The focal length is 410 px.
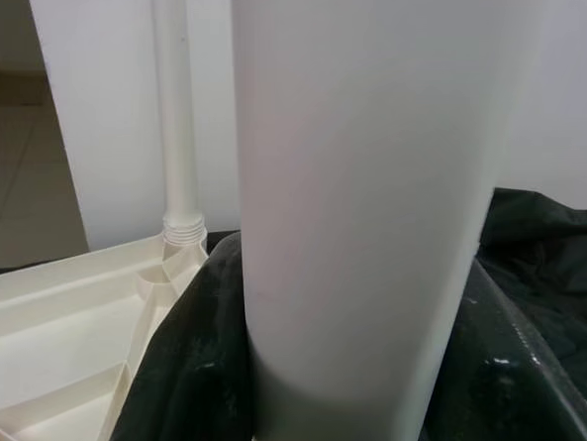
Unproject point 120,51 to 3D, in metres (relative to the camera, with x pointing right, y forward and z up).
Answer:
(-0.171, 0.398, 0.168)

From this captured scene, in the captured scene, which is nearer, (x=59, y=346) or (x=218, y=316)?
(x=218, y=316)

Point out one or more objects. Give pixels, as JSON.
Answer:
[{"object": "upright leg", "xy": [368, 215]}]

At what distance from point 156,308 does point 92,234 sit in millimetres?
127

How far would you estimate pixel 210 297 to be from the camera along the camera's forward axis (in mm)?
63

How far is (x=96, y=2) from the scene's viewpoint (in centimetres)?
37.5

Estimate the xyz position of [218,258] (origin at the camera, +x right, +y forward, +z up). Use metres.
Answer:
(-0.013, 0.072, -0.007)

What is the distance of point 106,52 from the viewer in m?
0.395

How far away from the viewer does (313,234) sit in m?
0.054

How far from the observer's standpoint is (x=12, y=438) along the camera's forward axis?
1.036ft

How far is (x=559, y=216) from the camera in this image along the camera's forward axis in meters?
0.598

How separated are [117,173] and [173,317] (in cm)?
43.2

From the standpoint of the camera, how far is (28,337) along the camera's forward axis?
37.3 centimetres

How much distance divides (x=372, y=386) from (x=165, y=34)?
0.403 meters

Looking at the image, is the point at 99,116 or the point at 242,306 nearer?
the point at 242,306

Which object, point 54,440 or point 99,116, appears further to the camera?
point 99,116

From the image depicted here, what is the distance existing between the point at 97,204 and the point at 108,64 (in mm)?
154

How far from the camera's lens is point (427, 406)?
0.211 ft
